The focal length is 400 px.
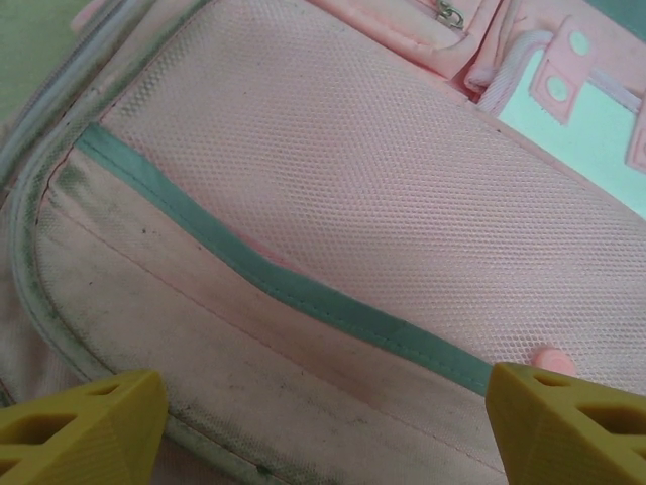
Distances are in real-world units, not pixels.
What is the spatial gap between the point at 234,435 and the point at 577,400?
8.6 centimetres

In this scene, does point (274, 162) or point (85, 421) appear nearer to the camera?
point (85, 421)

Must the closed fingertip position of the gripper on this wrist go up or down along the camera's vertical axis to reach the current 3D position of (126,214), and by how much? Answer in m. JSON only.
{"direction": "up", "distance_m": 0.043}

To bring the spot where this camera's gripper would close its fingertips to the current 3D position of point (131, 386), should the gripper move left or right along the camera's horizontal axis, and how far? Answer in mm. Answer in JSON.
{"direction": "left", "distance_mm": 41}

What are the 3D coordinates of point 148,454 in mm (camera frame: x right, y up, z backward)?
(-38, -47, -88)

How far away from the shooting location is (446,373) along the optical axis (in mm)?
122

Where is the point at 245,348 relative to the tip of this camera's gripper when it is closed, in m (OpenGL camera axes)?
(-0.025, 0.002, -0.030)

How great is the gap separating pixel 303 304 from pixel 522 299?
76 mm

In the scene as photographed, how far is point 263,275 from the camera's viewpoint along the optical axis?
4.75 inches

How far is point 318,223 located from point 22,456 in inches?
3.49

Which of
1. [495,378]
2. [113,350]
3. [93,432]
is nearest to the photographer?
[93,432]

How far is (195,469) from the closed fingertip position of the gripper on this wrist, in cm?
5.0

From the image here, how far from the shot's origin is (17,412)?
2.85 inches

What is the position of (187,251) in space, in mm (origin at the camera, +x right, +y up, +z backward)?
(-40, -3, -121)

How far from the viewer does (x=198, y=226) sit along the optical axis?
0.12m

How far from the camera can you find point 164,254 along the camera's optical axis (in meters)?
0.12

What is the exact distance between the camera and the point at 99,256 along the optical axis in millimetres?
121

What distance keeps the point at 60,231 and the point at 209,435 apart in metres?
0.08

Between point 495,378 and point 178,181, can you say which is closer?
point 495,378

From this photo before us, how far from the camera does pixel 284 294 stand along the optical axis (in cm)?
12.0

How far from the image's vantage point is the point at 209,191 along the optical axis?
0.405 ft

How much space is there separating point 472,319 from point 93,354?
0.12 m

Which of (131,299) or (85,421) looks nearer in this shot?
(85,421)

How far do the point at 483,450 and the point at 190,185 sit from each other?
12.5 centimetres

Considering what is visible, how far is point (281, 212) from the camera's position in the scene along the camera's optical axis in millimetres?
125

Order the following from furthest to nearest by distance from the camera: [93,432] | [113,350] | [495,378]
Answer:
[113,350] > [495,378] > [93,432]

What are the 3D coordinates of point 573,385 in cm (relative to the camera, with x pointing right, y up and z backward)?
(5.0, -2.8, -7.7)
